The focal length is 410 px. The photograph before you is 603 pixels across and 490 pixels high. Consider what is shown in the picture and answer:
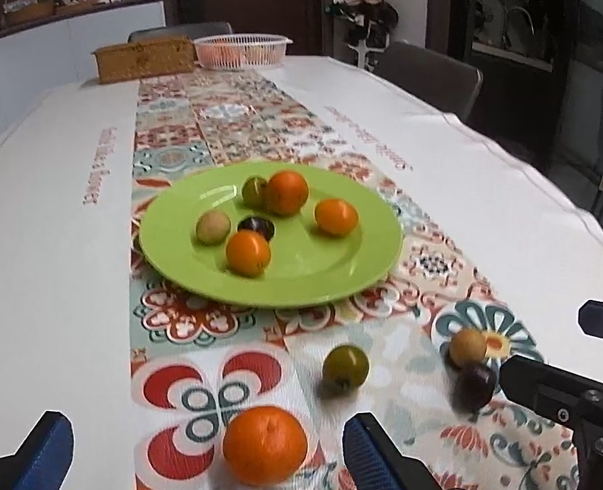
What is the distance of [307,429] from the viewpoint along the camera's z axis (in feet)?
0.667

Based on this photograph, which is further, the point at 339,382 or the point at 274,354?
the point at 274,354

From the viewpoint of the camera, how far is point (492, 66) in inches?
78.44

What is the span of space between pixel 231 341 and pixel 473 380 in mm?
154

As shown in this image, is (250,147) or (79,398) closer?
(79,398)

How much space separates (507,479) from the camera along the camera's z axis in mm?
182

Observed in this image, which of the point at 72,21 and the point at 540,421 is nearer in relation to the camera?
the point at 540,421

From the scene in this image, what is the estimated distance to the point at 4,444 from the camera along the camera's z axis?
0.164m

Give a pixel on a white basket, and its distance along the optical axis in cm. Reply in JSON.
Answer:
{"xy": [242, 49], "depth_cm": 96.5}

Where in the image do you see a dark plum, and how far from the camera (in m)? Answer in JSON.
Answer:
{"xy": [476, 384], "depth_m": 0.215}

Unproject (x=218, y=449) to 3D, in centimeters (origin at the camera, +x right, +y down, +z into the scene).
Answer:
(-4.0, 10.6, 18.7)

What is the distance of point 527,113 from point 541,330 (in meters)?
2.531

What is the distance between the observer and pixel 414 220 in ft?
1.295

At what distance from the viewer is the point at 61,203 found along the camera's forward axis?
0.391 meters

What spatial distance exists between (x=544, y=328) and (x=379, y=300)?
5.83 inches

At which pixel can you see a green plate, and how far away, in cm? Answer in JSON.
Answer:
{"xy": [312, 277], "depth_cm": 28.8}

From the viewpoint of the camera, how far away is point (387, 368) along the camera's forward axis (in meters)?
0.242

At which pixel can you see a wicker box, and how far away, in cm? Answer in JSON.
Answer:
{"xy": [144, 58], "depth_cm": 91.7}

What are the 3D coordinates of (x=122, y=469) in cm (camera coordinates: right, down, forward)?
(-8.8, 11.5, 16.9)

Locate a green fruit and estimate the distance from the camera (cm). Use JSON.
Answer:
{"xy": [346, 366], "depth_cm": 21.3}

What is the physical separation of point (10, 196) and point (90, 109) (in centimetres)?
38.1

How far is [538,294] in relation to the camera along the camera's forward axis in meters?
0.320

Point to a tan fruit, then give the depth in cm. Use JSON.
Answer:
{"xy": [467, 348], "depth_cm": 23.6}
